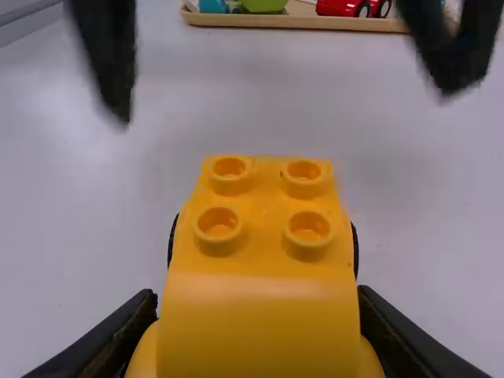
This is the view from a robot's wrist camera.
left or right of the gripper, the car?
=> right
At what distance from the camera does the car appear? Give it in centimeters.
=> 35.3 cm
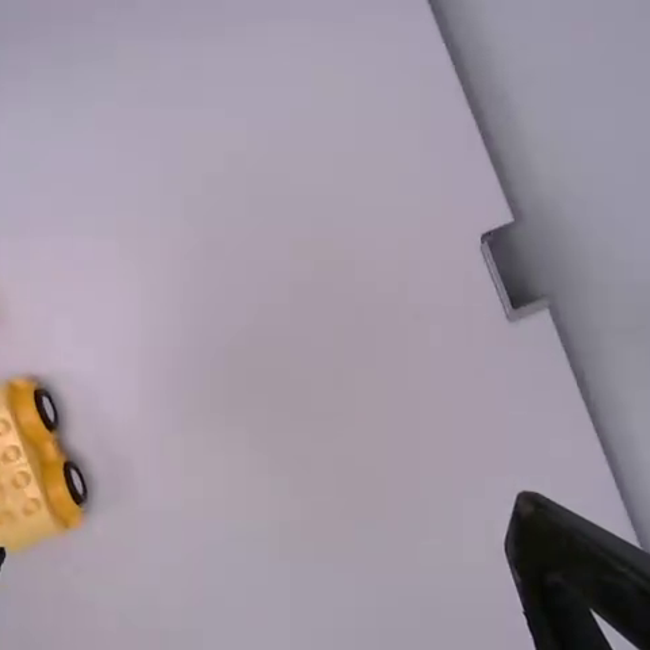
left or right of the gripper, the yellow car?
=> left
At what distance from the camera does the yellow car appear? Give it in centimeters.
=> 29.1 cm
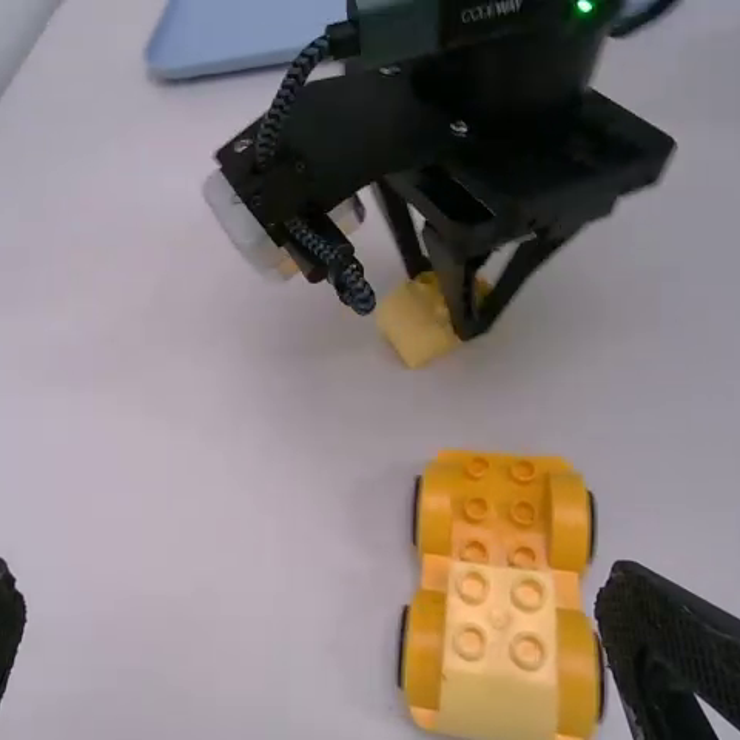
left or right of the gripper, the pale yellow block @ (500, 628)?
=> right
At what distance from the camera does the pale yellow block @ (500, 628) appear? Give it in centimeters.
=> 17.4 cm
